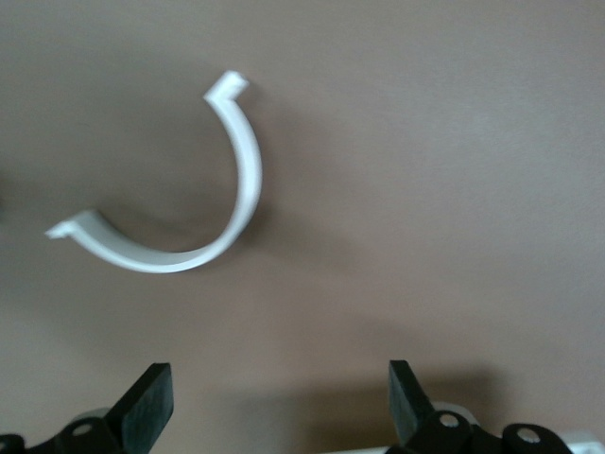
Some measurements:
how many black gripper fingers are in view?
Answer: Two
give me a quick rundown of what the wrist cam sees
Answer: A white curved strip, shaped like an open C with small bent ends, sits in the upper left on a plain beige surface. Black gripper fingers come in from the bottom edge, with a bit of white showing near them. The image is slightly blurry, with soft shadows on the surface.
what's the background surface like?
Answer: Plain, beige-grey surface
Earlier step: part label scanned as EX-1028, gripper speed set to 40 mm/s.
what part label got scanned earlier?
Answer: The scanned part label was EX-1028.
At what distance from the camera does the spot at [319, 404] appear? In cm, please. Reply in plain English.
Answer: I'd say 34.4 cm.
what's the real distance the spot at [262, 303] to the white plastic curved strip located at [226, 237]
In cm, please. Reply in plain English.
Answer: Just about 7.2 cm.
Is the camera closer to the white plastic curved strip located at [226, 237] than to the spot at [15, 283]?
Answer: yes
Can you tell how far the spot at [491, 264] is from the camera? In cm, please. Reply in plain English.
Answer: It's 28.9 cm away.
